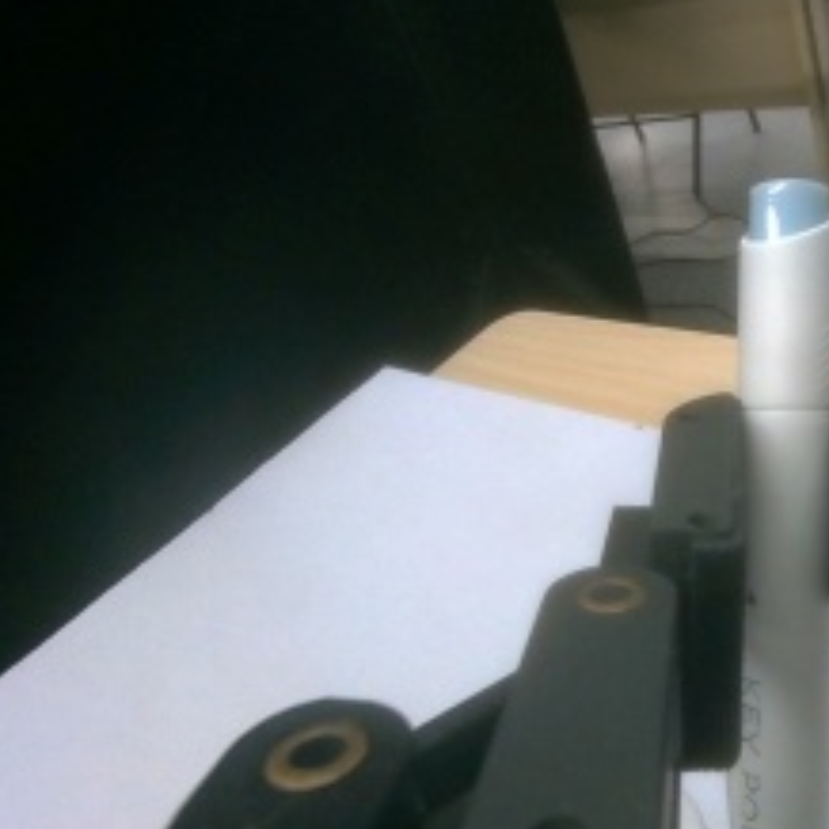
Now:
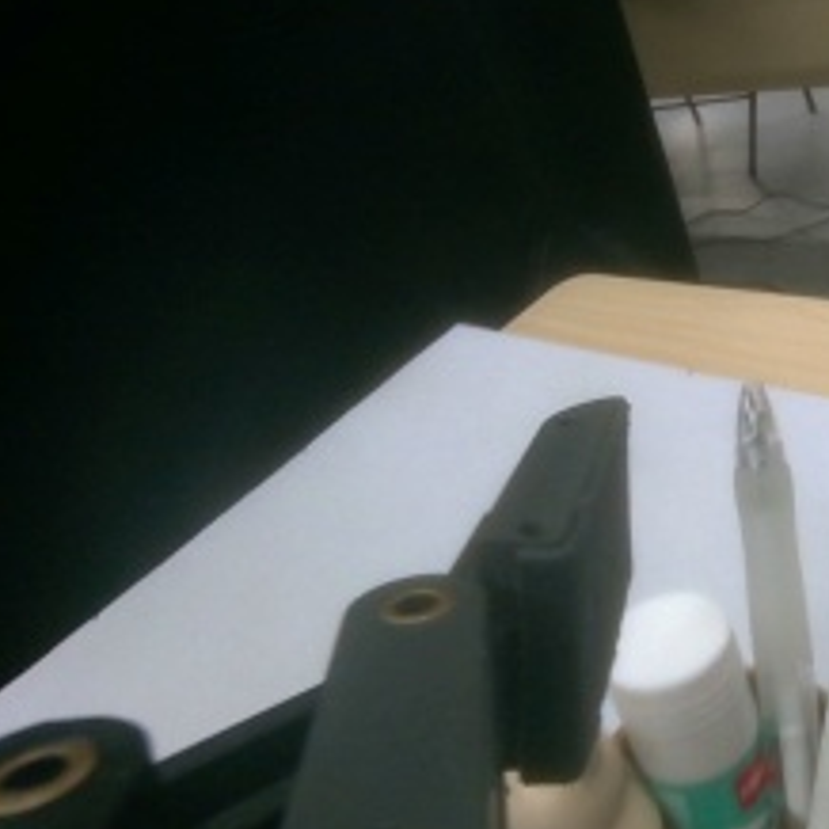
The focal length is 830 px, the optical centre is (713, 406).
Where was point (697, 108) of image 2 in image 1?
[641, 126]
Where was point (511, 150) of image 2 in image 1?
[448, 170]
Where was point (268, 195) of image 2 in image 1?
[181, 218]
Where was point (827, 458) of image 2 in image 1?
hidden
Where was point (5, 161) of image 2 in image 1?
out of view
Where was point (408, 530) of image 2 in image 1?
[324, 611]
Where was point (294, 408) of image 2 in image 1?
[210, 446]
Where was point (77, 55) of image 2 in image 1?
out of view
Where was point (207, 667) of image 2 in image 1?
[80, 784]
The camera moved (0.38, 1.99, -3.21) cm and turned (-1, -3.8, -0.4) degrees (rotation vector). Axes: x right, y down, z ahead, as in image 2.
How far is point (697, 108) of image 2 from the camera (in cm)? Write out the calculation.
Same point in image 1: (641, 126)
Lens distortion: small
Corrected for the turn = (641, 126) rotated by (1, 3.8, 0.4) degrees = (698, 110)
Disparity in y = 110 - 108 = 2 px, too small to triangulate
Depth by eye ≈ 274.9 cm
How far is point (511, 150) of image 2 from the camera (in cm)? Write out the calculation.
Same point in image 1: (448, 170)
Lens distortion: small
Corrected for the turn = (448, 170) rotated by (1, 3.8, 0.4) degrees = (508, 157)
Disparity in y = 157 - 150 = 7 px, too small to triangulate
Depth by eye ≈ 114.1 cm
